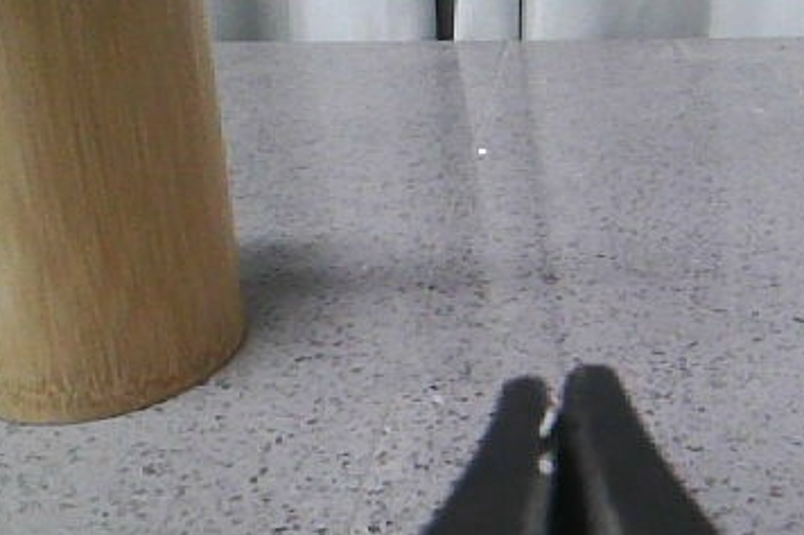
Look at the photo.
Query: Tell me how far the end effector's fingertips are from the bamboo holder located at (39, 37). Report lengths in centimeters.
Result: 20.7cm
